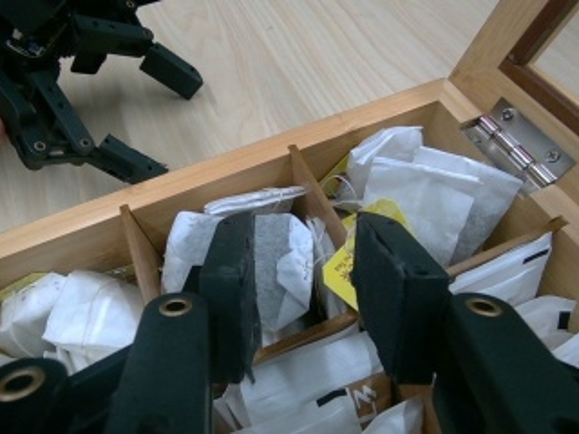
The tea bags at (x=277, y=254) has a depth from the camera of 12.8 cm.
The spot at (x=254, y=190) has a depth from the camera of 16.5 cm.
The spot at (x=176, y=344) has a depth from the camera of 5.9 cm.
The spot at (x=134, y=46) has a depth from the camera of 25.3 cm.
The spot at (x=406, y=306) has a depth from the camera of 7.2 cm.
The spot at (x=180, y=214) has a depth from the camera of 14.8 cm.
